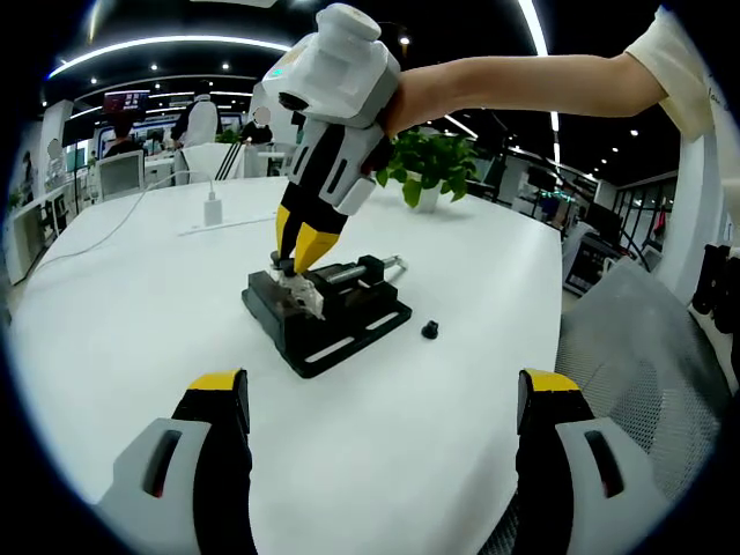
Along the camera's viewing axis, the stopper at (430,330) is twenty-five centimetres out.
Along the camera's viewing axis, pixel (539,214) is four hundred two centimetres out.
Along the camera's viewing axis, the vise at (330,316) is twenty-one centimetres out.
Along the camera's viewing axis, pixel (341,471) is eleven centimetres out.
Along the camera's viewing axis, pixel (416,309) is twenty-nine centimetres out.
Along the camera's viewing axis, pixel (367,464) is twelve centimetres out.
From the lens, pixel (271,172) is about three hundred two centimetres away.
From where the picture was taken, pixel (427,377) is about twenty centimetres away.
